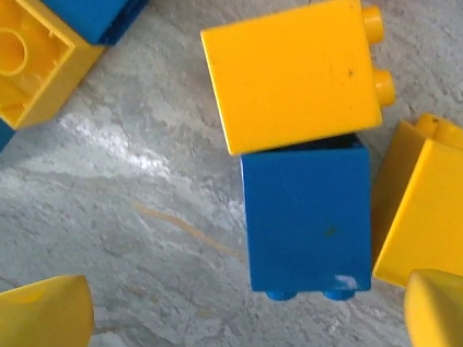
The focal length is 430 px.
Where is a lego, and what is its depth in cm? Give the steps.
Position in the image: (296, 73)
Edges: (216, 96), (371, 58)
Size in pixels = √((371 − 216)² + (96 − 58)²) = 160 px
Actual size ≈ 3.8 cm
Depth = focal length × actual size ÷ size in pixels = 430 × 3.8 ÷ 160 = 10.2 cm
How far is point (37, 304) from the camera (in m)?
0.07
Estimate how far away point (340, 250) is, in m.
0.11
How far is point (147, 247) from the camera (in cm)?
15.0
